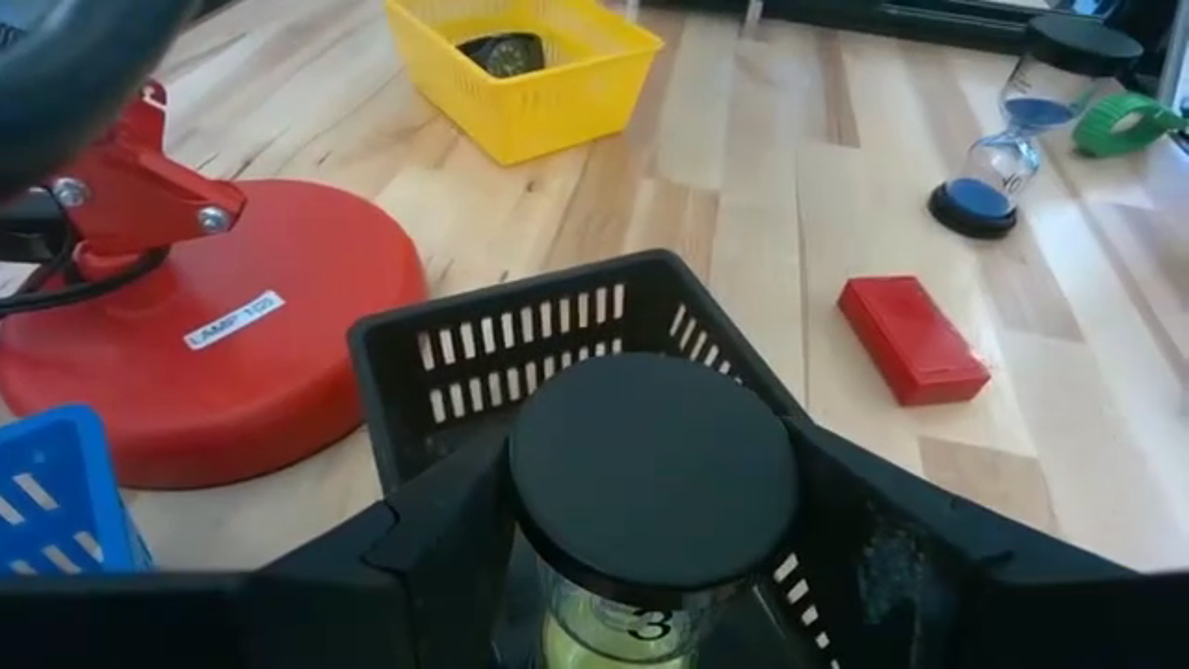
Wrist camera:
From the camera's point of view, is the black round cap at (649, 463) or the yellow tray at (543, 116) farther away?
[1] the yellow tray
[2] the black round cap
[1]
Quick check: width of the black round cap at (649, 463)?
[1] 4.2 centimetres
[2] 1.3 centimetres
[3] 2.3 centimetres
[1]
